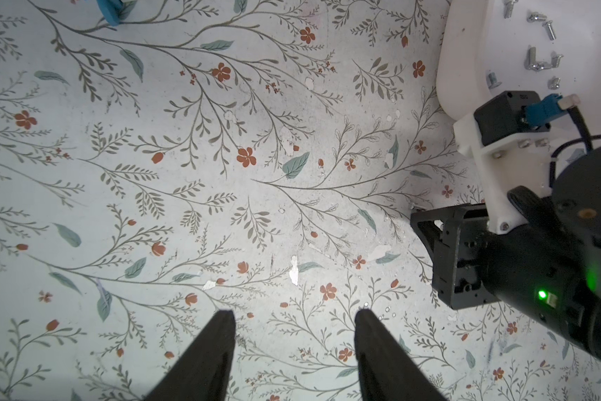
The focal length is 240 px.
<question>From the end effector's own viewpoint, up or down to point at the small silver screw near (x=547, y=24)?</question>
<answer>up</answer>
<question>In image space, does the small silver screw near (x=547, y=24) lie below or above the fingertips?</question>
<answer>above</answer>
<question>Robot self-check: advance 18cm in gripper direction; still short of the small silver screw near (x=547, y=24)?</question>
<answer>yes</answer>
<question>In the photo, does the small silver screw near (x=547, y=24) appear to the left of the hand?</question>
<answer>no</answer>
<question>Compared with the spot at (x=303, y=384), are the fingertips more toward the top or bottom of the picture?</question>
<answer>top</answer>
